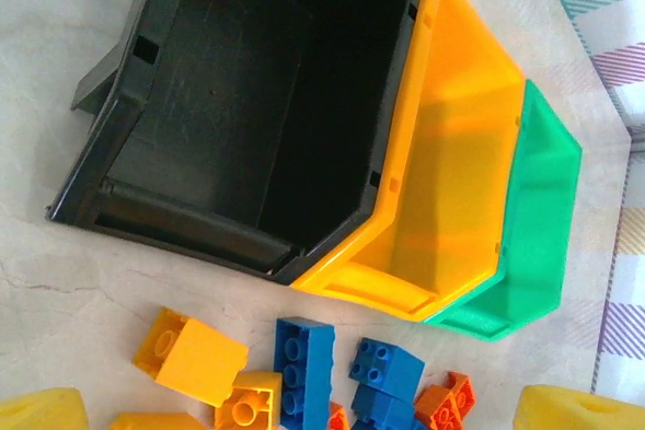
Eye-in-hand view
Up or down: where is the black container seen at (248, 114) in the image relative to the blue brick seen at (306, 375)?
up
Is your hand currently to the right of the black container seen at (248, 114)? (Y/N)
Y
